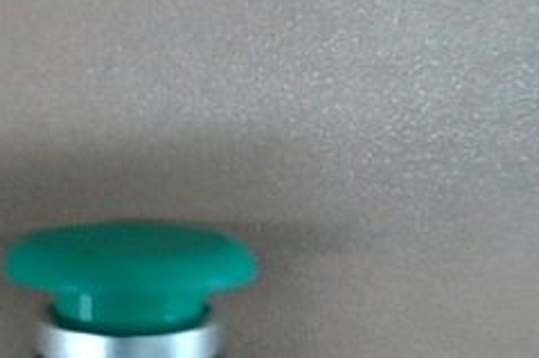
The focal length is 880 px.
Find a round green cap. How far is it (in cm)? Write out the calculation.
Location: (118, 275)
Endpoints: (10, 278), (251, 278)
Size in the image = 251 - 10 = 241 px
Actual size ≈ 3.8 cm
Depth = focal length · actual size / size in the image = 880 · 3.8 / 241 = 13.9 cm
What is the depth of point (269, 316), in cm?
15.6
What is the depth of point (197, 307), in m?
0.138
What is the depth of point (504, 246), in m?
0.154
